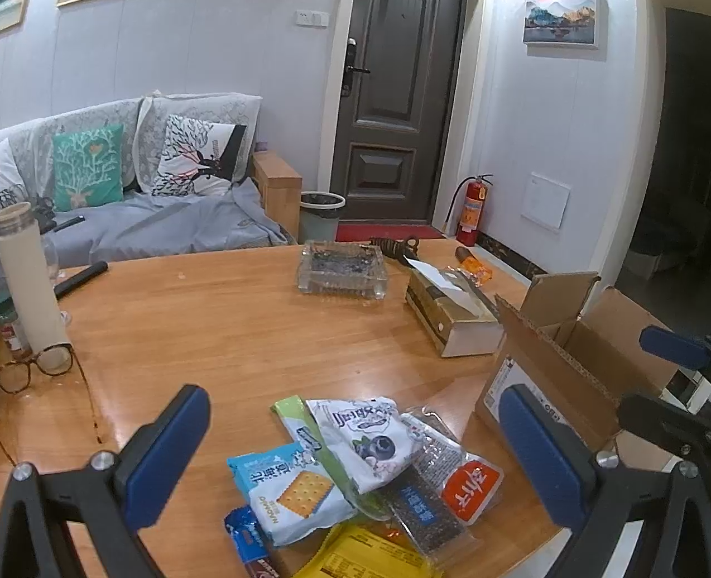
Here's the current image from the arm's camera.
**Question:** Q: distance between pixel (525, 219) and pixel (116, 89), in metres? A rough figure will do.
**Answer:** Estimated: 2.46 metres.

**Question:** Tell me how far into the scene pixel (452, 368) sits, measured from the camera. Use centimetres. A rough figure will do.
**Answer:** Depth: 44 centimetres.

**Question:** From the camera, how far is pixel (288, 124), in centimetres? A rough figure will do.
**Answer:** 167 centimetres, roughly.

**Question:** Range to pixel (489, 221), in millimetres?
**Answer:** About 2252 millimetres.

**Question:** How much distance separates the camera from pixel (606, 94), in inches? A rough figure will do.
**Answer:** The depth is 48 inches.

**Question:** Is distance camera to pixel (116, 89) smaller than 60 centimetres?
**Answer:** No.

